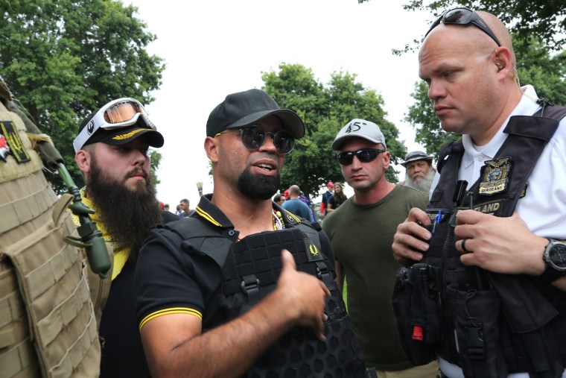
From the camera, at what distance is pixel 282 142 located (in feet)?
8.05

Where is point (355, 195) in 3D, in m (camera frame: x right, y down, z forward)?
(0.66, 0.06, 4.23)

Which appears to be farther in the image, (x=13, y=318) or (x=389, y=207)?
(x=389, y=207)

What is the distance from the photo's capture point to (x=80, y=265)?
1.67 meters

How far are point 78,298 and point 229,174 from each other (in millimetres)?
1028

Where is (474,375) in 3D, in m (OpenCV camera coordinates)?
(0.75, 0.73, 1.83)

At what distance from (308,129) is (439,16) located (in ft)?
116

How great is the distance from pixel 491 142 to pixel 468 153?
0.58 feet

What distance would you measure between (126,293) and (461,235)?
74.9 inches

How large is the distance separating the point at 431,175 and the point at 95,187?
5.12m

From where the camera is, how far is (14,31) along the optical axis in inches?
810

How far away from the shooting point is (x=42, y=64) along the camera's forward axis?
2155cm

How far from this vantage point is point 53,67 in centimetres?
2098

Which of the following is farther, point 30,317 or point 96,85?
point 96,85

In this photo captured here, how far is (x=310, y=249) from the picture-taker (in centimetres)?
221

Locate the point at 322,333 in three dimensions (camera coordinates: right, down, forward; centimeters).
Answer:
(16, 60, 194)

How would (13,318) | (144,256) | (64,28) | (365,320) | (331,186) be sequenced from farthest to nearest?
(64,28)
(331,186)
(365,320)
(144,256)
(13,318)

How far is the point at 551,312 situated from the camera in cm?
172

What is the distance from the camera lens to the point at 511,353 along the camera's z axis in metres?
1.81

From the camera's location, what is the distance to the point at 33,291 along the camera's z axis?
4.15 feet

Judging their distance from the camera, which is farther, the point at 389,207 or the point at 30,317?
the point at 389,207

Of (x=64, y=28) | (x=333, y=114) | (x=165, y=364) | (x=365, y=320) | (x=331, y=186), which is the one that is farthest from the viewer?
(x=333, y=114)

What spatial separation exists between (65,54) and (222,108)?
22.1 metres
